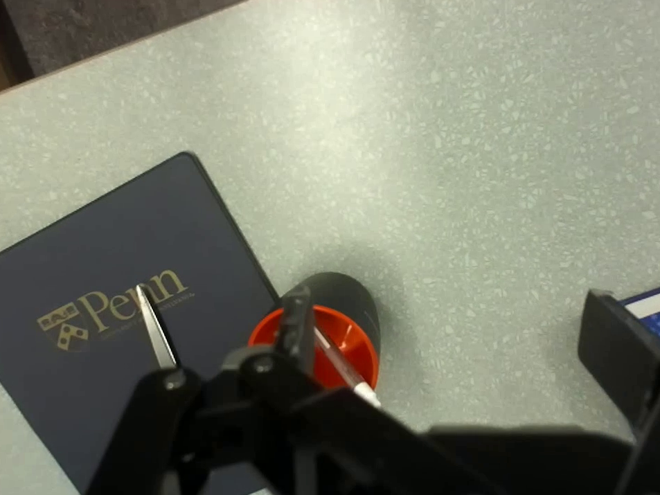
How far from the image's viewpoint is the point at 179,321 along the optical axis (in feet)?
1.420

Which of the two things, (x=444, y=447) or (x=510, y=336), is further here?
(x=510, y=336)

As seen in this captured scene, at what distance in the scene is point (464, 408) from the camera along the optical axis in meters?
0.421

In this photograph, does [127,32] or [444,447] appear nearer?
[444,447]

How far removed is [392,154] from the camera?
37.0 centimetres

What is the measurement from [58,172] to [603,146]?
1.380 feet

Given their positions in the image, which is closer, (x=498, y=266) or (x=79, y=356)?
(x=498, y=266)

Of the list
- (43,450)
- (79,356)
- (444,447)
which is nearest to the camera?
(444,447)

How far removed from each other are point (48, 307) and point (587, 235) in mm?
437

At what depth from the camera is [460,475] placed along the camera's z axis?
2.91 inches

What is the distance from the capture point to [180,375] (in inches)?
4.35

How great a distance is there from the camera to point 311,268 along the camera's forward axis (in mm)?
410

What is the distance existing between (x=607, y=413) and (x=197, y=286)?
346 millimetres

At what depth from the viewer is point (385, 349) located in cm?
41.9

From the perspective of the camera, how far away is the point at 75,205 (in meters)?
0.436

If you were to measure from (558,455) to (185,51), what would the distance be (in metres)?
0.371

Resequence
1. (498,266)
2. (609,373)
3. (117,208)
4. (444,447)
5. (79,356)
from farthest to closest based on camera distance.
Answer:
(79,356) → (117,208) → (498,266) → (609,373) → (444,447)

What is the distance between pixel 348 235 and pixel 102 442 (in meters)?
0.297

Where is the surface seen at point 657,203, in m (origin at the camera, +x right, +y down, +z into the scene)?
(0.226, -0.030, 0.344)

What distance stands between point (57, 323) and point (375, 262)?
27.8cm

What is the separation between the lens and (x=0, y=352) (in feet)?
1.486

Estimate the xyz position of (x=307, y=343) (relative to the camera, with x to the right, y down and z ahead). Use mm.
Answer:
(-6, 26, 137)

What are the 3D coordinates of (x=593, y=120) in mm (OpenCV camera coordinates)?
(178, -85, 337)
